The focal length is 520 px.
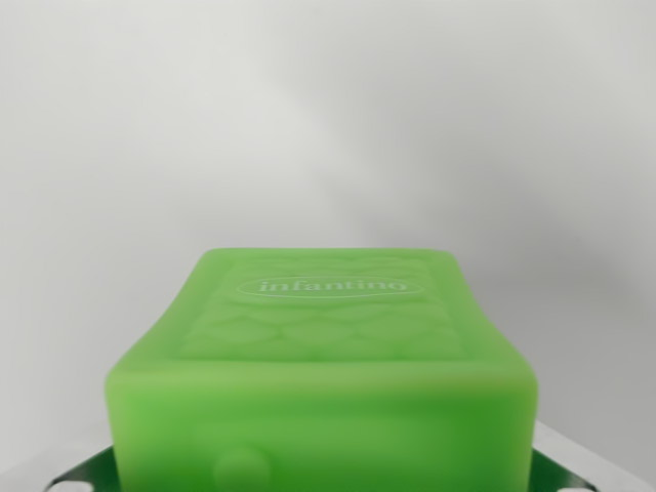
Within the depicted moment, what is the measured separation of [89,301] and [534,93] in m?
0.221

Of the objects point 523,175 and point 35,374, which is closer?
point 523,175

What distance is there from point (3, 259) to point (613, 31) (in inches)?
11.17

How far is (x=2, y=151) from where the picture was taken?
226mm

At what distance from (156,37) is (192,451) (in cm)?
19.0

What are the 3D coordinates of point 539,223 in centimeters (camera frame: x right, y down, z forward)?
(9.3, -1.1, 23.8)

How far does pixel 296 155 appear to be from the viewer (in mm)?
228

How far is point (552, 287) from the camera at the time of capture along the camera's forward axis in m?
0.247

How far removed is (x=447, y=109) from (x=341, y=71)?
48 millimetres

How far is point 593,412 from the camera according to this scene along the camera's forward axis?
0.265m

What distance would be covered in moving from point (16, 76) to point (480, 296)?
22.5cm

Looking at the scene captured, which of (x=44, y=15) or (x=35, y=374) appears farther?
(x=35, y=374)

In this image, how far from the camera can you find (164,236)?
0.778ft

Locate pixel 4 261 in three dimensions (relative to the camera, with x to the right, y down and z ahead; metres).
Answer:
(-0.152, 0.007, 0.240)

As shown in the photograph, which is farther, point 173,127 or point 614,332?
point 614,332

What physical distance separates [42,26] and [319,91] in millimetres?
115

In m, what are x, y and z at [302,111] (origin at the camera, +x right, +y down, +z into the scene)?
(-0.014, -0.058, 0.222)

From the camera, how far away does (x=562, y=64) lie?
0.218 m

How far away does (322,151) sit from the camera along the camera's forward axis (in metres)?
0.227

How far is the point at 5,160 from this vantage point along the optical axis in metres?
0.227

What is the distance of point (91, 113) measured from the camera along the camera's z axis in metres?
0.222
